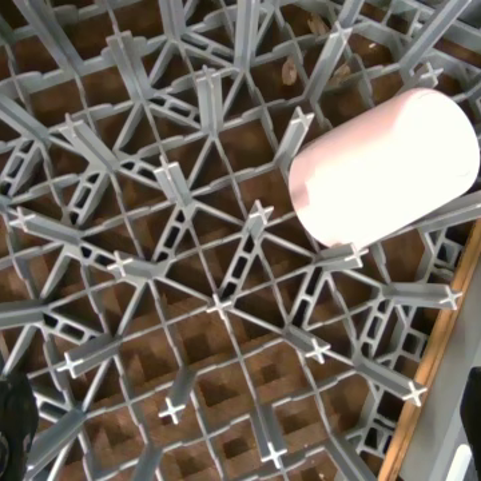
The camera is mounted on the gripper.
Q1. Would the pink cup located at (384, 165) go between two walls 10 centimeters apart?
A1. Yes

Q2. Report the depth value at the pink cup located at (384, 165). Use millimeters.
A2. Around 209 millimeters.

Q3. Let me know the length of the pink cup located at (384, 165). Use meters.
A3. I'd put the pink cup located at (384, 165) at 0.103 meters.

